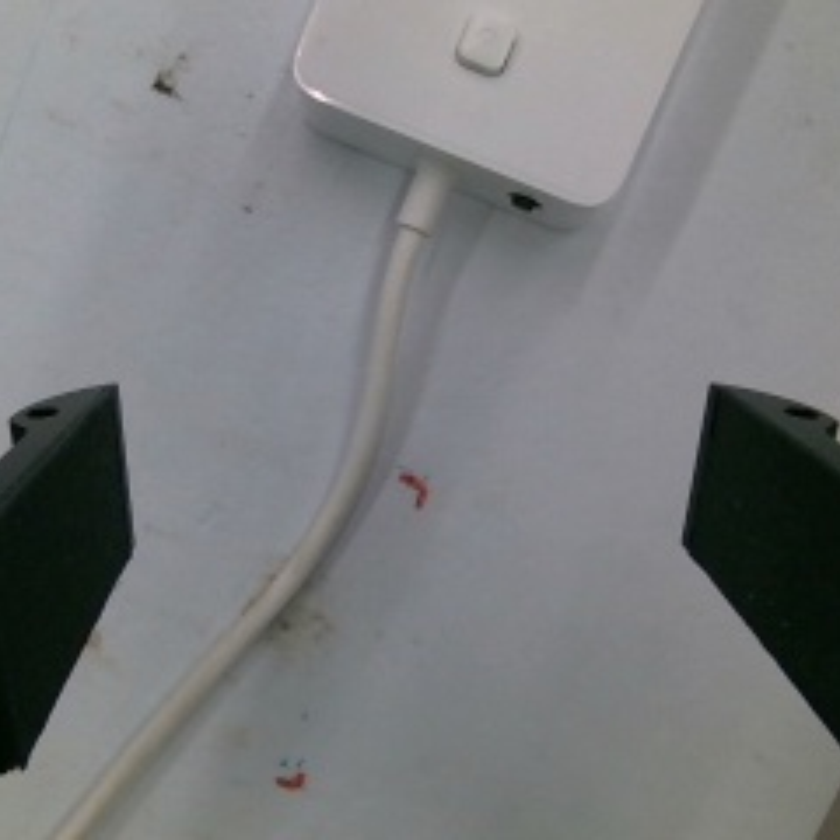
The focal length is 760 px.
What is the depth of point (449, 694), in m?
0.22
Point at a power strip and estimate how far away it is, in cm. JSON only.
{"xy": [505, 85], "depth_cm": 18.1}
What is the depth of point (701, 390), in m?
0.21
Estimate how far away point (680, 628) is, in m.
0.22
